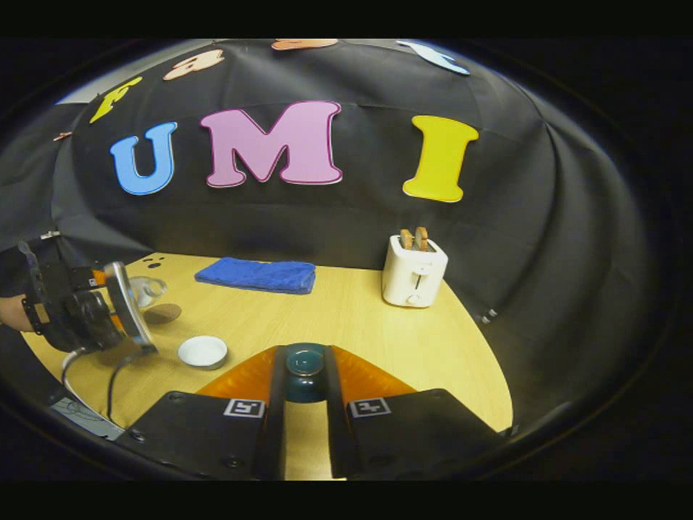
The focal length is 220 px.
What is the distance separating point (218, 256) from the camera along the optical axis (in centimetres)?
70.3

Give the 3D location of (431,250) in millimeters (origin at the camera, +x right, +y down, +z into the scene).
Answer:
(235, -32, 562)

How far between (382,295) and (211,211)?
0.593 meters

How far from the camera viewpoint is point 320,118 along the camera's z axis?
1.360 feet

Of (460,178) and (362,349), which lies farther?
(460,178)

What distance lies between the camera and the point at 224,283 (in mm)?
550

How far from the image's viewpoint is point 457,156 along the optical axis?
0.463m

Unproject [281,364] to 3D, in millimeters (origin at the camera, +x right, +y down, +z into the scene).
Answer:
(-35, 68, 109)

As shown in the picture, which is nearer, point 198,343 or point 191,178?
point 198,343

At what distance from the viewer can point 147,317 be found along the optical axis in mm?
335

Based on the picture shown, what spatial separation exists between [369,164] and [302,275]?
0.397m

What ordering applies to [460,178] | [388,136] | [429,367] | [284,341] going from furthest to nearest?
[460,178] → [388,136] → [284,341] → [429,367]

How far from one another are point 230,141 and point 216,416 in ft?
2.080

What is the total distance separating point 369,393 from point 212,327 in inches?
16.44

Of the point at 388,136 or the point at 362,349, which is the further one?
the point at 388,136

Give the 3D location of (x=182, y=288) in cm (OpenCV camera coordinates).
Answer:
(-46.6, 8.6, 49.5)

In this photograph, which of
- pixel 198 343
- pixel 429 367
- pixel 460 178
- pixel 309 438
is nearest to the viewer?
pixel 309 438

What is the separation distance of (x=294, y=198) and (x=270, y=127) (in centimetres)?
24.4

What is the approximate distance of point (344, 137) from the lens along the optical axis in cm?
45.5

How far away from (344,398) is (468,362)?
1.275 feet

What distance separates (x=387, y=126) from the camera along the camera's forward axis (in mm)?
430

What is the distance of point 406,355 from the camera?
356mm

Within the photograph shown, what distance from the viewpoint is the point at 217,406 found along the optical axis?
51 millimetres
